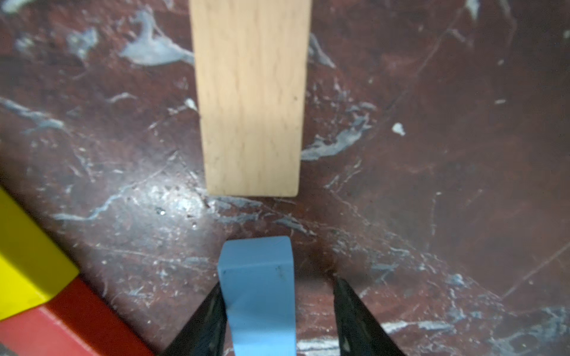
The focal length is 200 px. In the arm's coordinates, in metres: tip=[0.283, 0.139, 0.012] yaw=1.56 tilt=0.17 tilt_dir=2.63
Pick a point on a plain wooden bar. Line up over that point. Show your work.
Plain wooden bar: pixel (249, 91)
Going straight down, the gripper lands at: (281, 288)
Gap right in the image ≈ -0.011 m
Gap up in the image ≈ 0.081 m
Image right, in the arm's axes = (cos(yaw), sin(yaw)) = (cos(1.56), sin(1.56)) = (0.011, 1.000)
Image up, in the arm's axes = (-sin(yaw), cos(yaw)) = (-1.000, 0.011)
Move = gap right × image right + gap up × image up = -0.011 × (0.011, 1.000) + 0.081 × (-1.000, 0.011) = (-0.081, -0.010) m
New position = tip + move = (0.283, 0.139) + (-0.081, -0.010) = (0.202, 0.129) m
Length of the move = √((-0.081)² + (-0.010)²) = 0.082 m
Already lined up (within 0.02 m)? 0.082 ≥ 0.02, so no
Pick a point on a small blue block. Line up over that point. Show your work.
Small blue block: pixel (256, 296)
Going straight down, the gripper lands at: (281, 288)
Gap right in the image ≈ -0.011 m
Gap up in the image ≈ 0.010 m, after correcting for the viewing angle (in raw pixels, the point is below the landing spot)
Image right, in the arm's axes = (cos(yaw), sin(yaw)) = (cos(1.56), sin(1.56)) = (0.011, 1.000)
Image up, in the arm's axes = (-sin(yaw), cos(yaw)) = (-1.000, 0.011)
Move = gap right × image right + gap up × image up = -0.011 × (0.011, 1.000) + 0.010 × (-1.000, 0.011) = (-0.010, -0.011) m
New position = tip + move = (0.283, 0.139) + (-0.010, -0.011) = (0.273, 0.128) m
Length of the move = √((-0.010)² + (-0.011)²) = 0.015 m
Already lined up (within 0.02 m)? 0.015 < 0.02, so yes
